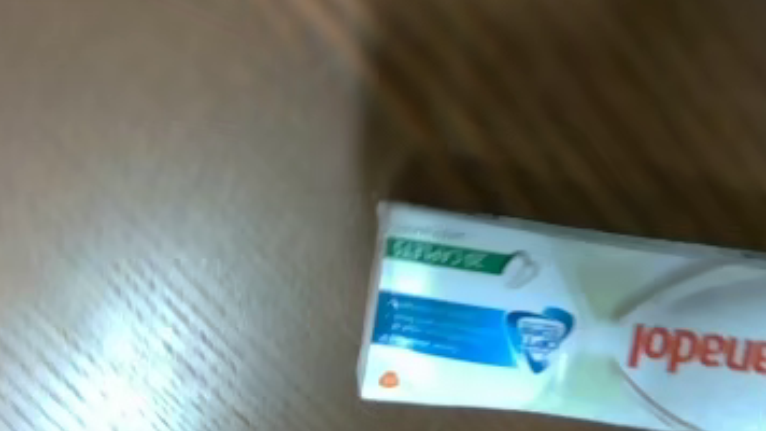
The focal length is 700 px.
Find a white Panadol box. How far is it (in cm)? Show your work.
Location: (554, 320)
Edge pixels: (580, 415), (604, 234)
Apparent size = sqrt((604 - 580)**2 + (415 - 234)**2) = 183 px
Real size ~ 4.8 cm
Distance = focal length * real size / apparent size = 700 * 4.8 / 183 = 18.4 cm
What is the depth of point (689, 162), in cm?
20.3
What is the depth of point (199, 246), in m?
0.202
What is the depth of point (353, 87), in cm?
19.6
